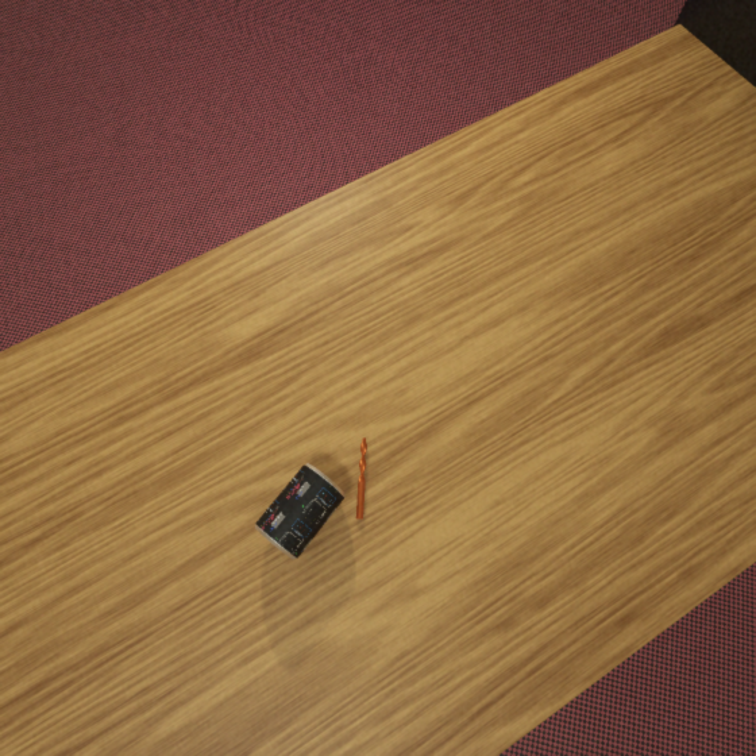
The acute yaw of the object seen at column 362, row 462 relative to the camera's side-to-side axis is 87°.
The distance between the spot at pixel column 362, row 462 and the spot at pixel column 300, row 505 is 0.126 m.
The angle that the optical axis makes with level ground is 68°.
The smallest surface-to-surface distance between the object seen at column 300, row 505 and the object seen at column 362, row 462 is 0.023 m.
